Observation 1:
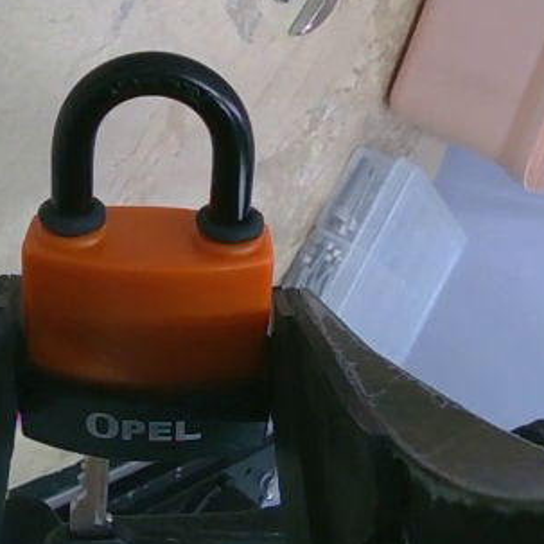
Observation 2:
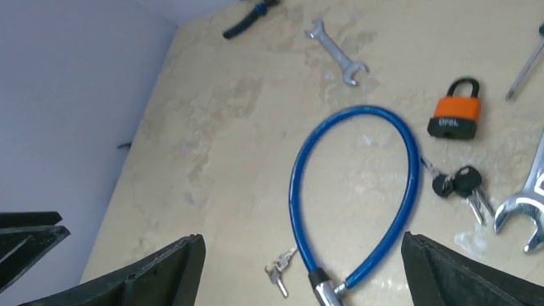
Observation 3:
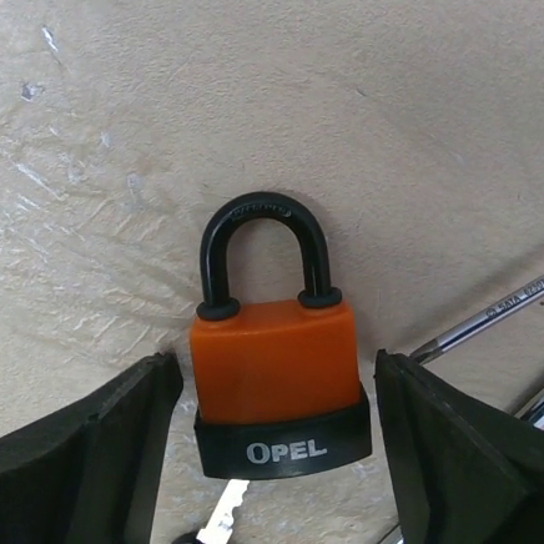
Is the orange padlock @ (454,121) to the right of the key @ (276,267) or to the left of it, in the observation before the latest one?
Right

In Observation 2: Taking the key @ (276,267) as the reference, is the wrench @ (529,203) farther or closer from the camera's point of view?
Closer

